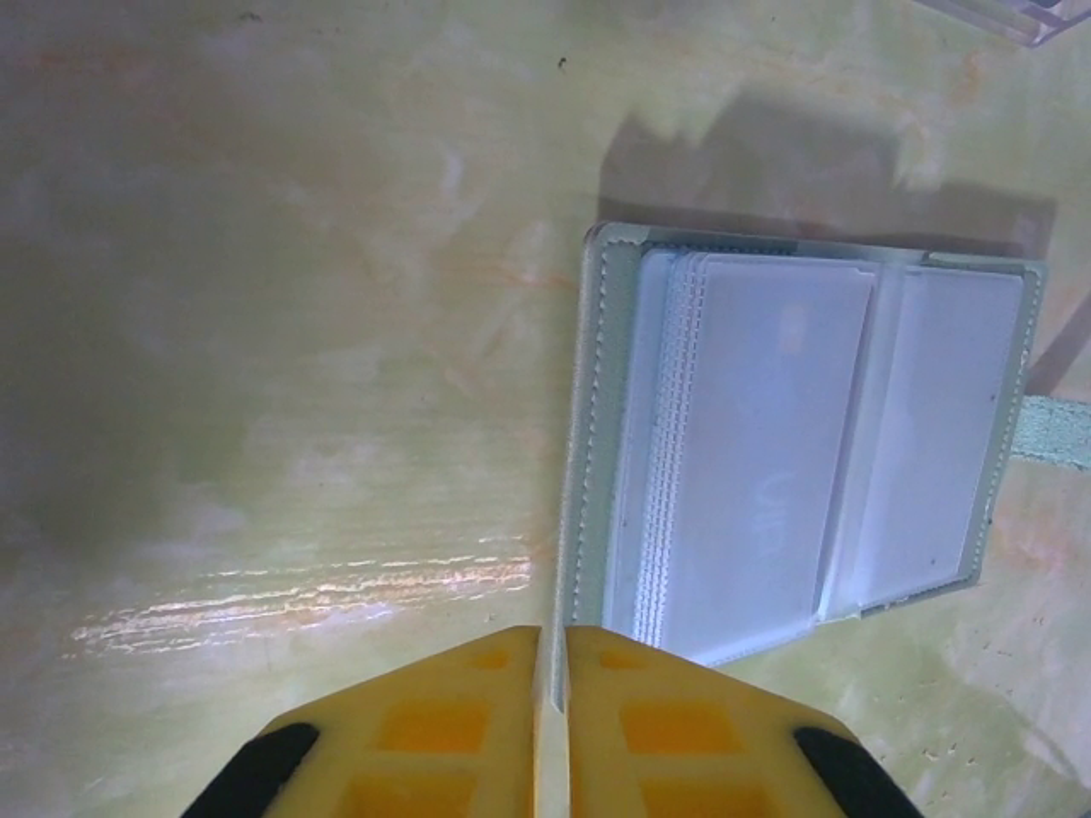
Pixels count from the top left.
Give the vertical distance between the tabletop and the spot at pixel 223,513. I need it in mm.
0 mm

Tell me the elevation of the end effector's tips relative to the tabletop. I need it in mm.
40 mm

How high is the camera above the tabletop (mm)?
114 mm

